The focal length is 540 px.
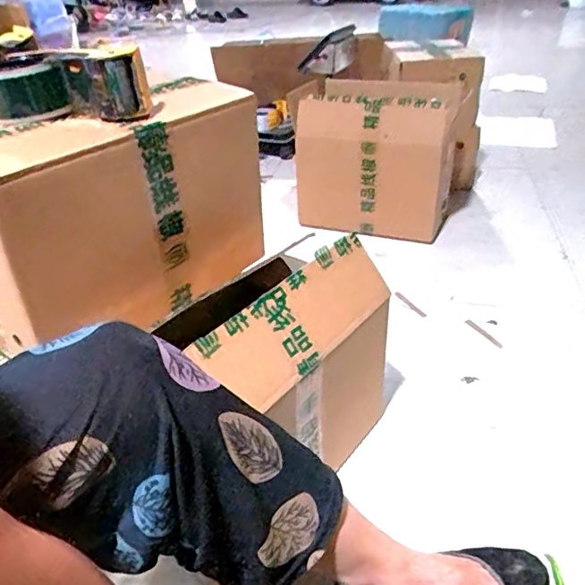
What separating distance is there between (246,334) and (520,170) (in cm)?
153.2

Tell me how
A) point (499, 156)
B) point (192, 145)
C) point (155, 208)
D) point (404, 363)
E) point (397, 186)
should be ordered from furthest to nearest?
point (499, 156), point (397, 186), point (404, 363), point (192, 145), point (155, 208)

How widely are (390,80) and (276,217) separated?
485 mm

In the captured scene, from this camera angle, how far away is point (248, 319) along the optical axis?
1.814 ft

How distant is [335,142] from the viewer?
1.29m

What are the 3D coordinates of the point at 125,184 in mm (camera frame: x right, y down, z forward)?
(-174, -112, 561)

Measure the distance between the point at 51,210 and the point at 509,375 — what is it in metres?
0.78

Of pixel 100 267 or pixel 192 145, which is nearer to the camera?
pixel 100 267

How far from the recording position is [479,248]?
1.42m

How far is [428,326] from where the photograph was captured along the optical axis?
1.05 metres

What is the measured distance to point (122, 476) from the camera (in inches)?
13.28

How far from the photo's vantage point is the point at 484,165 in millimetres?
1904

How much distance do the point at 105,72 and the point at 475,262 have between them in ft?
3.38

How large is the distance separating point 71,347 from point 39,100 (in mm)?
350

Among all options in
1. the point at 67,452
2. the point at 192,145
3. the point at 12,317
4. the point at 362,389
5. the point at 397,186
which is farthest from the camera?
the point at 397,186

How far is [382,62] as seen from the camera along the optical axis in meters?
1.67

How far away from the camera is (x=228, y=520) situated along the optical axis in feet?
1.25

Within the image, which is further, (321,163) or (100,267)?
(321,163)

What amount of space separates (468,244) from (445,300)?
0.40 m

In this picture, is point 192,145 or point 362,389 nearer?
point 192,145

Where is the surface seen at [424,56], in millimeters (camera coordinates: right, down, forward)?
(400, -715, 1634)

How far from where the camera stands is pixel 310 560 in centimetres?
45.8

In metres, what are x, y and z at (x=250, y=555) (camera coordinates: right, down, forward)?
(-0.032, 0.200, 0.411)
